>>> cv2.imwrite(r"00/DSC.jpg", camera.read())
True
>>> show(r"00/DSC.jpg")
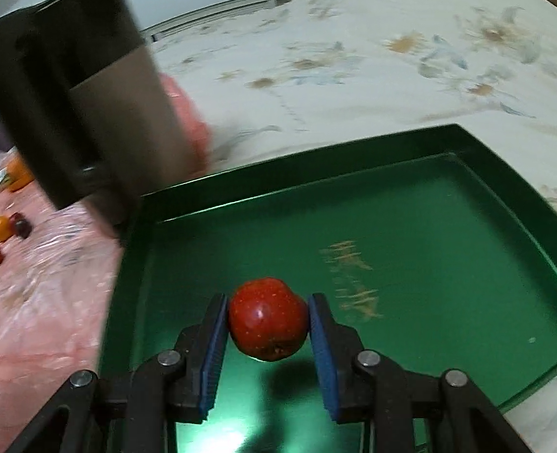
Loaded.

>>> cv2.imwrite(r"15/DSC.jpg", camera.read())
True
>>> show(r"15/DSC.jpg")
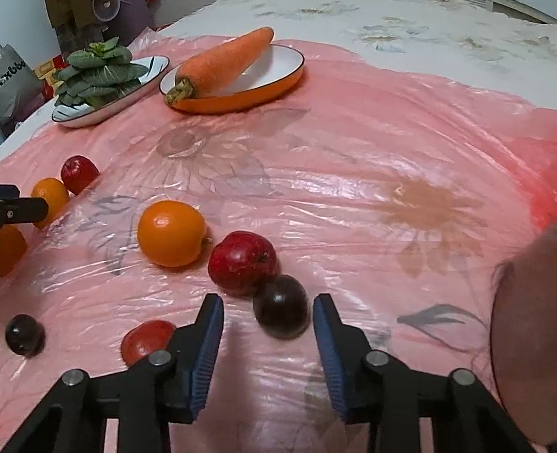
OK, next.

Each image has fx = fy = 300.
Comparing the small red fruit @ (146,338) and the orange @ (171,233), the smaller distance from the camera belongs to the small red fruit.
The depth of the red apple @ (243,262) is 13.9 cm.
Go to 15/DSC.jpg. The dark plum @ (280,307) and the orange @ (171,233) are 7.1 cm apart.
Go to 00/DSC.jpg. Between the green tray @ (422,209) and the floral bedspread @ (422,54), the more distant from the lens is the floral bedspread.
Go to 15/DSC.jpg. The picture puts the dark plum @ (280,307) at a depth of 12.7 cm.
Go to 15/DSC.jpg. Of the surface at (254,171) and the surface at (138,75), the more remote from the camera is the surface at (138,75).
